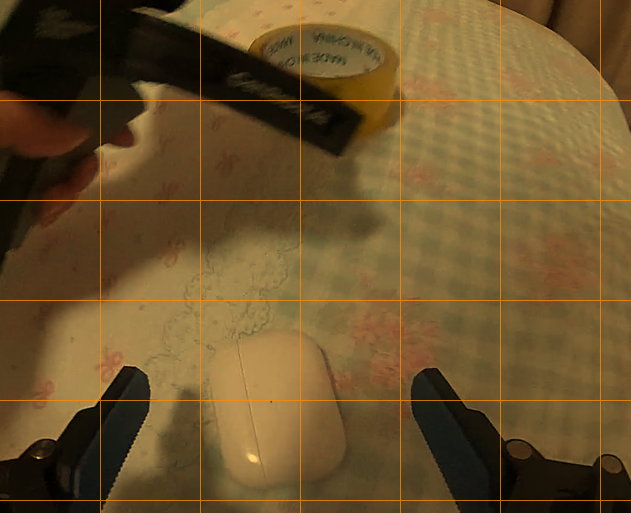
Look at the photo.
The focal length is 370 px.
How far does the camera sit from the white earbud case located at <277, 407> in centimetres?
11.1 centimeters
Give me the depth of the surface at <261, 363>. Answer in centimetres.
12.0 centimeters
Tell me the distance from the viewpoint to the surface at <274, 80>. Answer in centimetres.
10.7 centimeters
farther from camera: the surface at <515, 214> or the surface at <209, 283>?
the surface at <515, 214>
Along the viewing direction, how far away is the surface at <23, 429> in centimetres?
10.1 centimeters
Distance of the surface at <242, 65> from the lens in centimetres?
9.8 centimeters
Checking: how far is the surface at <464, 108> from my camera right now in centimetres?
22.5 centimeters
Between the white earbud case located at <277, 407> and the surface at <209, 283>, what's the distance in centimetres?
6.0 centimeters
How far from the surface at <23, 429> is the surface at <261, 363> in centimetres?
10.7 centimeters
